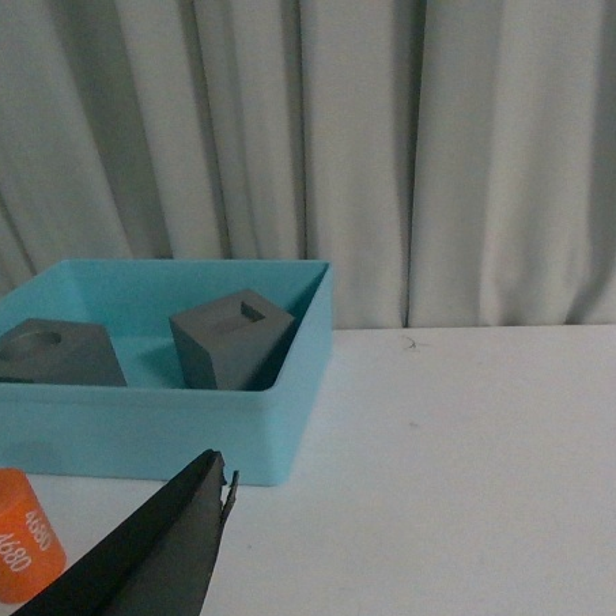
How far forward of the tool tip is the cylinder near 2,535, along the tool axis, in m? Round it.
Roughly 0.15 m ahead of the tips.
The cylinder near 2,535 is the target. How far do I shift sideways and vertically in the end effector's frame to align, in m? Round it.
Shift 0.24 m left and 0.21 m down.
